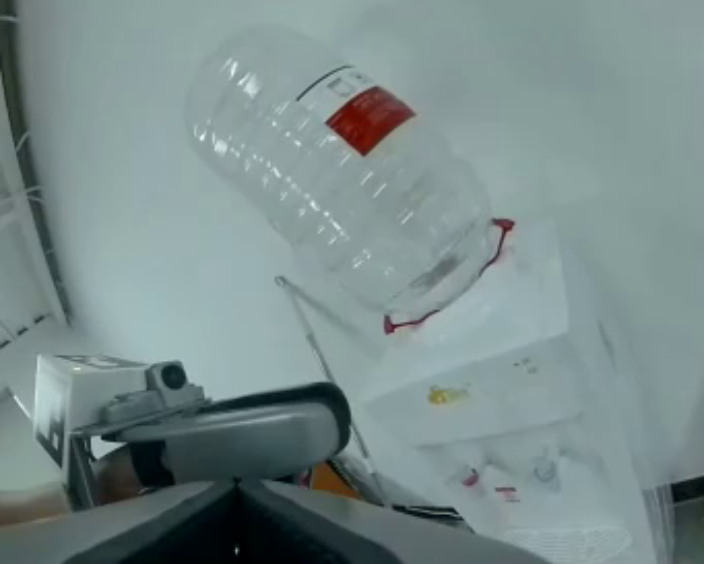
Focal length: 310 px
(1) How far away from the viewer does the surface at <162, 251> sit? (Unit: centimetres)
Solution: 103.6 cm
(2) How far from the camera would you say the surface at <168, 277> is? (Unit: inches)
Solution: 43.8 in
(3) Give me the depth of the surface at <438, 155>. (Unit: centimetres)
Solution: 38.0 cm
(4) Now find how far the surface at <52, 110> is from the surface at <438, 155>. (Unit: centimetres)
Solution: 155.1 cm
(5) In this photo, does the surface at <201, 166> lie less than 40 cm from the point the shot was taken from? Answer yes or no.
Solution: no
